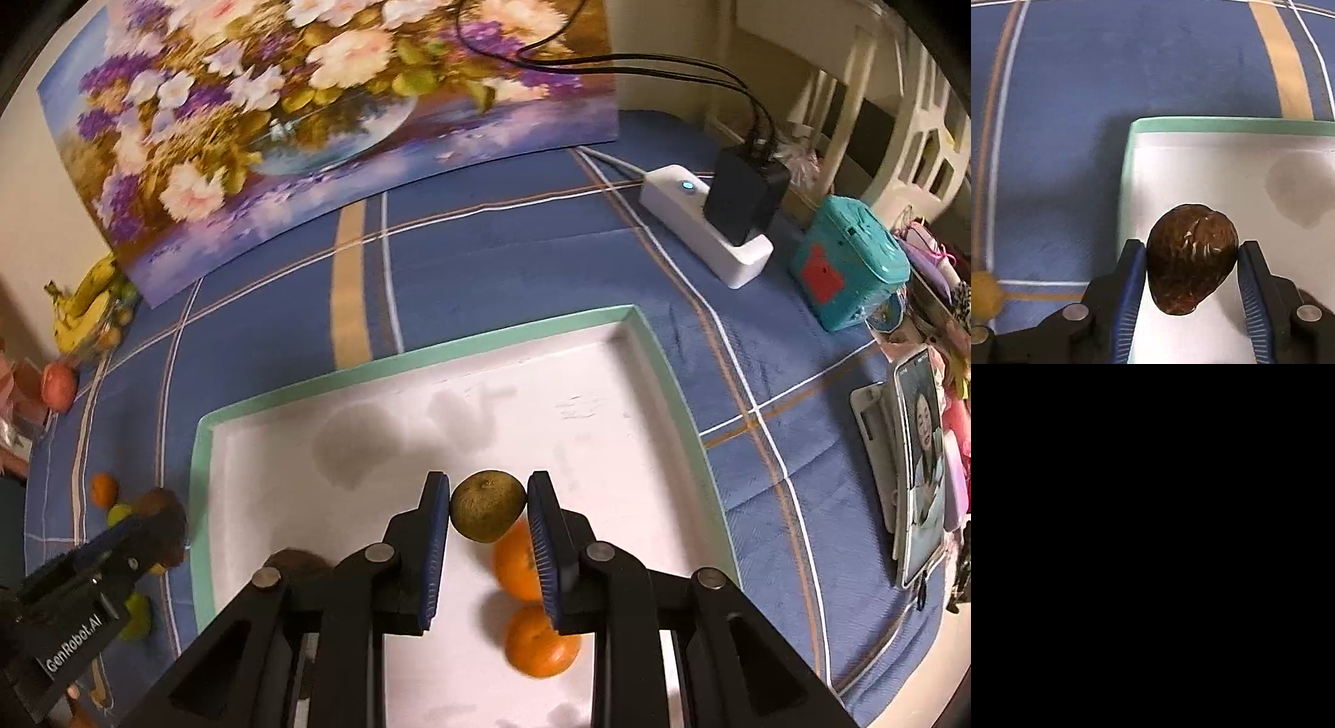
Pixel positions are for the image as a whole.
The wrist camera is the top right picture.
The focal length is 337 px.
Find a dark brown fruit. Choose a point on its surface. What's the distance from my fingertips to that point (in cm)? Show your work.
Where the fingertips would meet: pixel (1186, 246), depth ≈ 13.1 cm
Dark brown fruit: pixel (1192, 260), depth ≈ 11.0 cm
Ahead = object depth - fingertip depth = 11.0 - 13.1 = -2.1 cm
Right of the fingertips ≈ 0.2 cm
Down from the fingertips ≈ -0.1 cm
Total distance = √(ahead² + right² + down²) = √((-2.1)² + 0.2² + (-0.1)²) = 2.1 cm
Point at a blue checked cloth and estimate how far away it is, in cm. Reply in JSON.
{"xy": [1128, 48], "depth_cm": 23.1}
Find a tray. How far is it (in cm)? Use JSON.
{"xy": [1292, 126], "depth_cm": 20.0}
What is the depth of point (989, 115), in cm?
19.6
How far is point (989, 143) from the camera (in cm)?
18.9
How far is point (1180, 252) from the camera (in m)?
0.11
